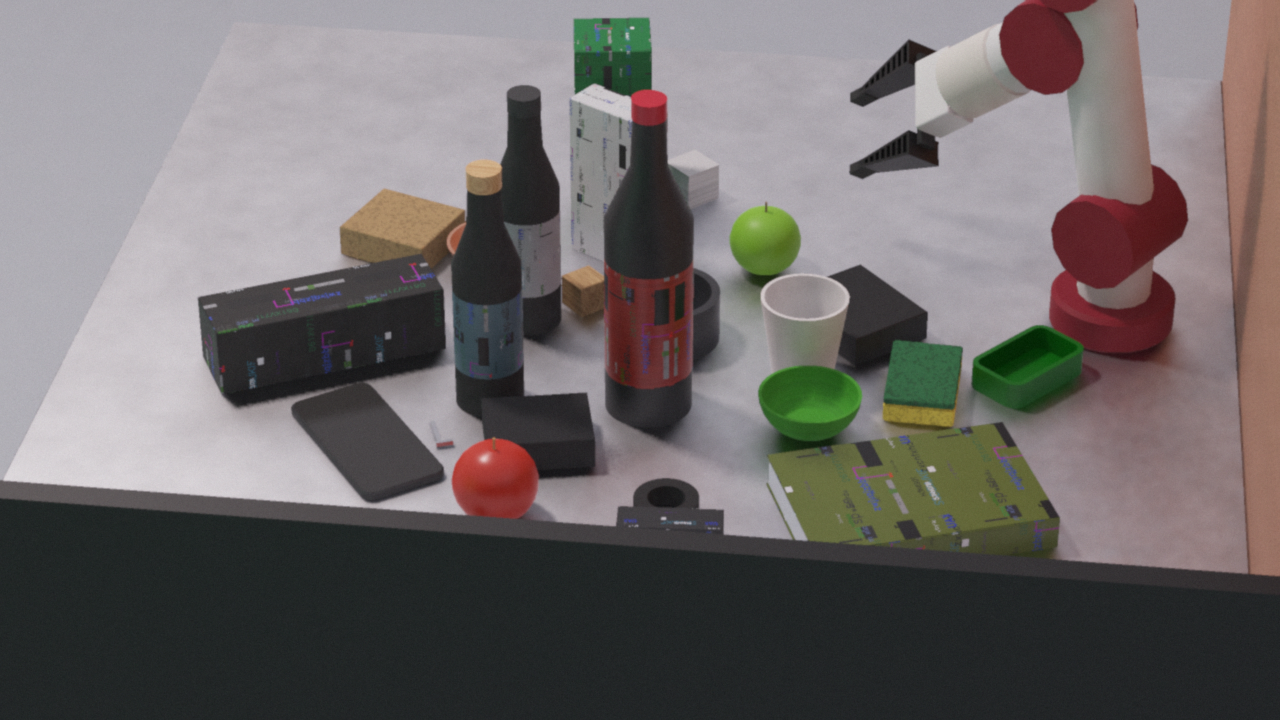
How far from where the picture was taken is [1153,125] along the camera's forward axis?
3193 millimetres

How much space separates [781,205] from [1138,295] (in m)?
0.390

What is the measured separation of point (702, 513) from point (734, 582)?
1.530 ft

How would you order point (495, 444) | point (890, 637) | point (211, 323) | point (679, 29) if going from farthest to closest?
point (679, 29) → point (211, 323) → point (495, 444) → point (890, 637)

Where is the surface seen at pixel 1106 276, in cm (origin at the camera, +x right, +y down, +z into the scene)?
(41.1, -7.3, 280.4)

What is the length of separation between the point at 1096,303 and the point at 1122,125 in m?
0.176

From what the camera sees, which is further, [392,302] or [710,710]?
[392,302]

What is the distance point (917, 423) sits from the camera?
2747mm

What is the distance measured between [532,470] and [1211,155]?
2.931 feet

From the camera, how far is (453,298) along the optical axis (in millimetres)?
2712

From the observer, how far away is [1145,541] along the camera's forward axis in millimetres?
2606

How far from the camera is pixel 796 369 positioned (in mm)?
2760

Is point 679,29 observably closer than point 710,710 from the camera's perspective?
No

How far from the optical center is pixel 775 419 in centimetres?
270.2

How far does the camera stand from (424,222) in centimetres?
297.3

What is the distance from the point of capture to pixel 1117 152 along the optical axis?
276.5cm

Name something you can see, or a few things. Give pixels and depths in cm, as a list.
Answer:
- phone [367, 441]: 271.1 cm
- bowl [809, 401]: 276.4 cm

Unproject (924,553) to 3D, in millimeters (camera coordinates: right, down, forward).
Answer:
(182, 124, 2043)
